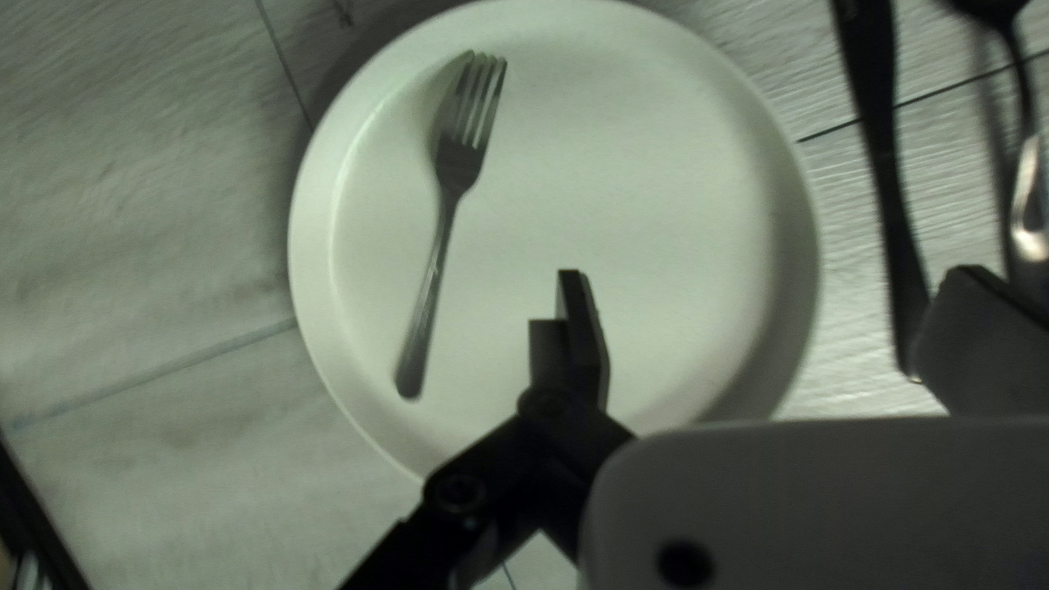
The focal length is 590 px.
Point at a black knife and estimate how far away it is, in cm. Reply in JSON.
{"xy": [879, 165], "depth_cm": 26.1}
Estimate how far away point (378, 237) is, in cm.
30.7
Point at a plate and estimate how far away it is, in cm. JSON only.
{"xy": [655, 175], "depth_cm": 27.8}
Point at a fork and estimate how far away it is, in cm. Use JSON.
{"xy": [443, 230], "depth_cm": 30.0}
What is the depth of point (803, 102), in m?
0.261
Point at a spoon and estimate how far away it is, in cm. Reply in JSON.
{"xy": [1029, 145], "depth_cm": 24.8}
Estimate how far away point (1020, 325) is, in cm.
12.3
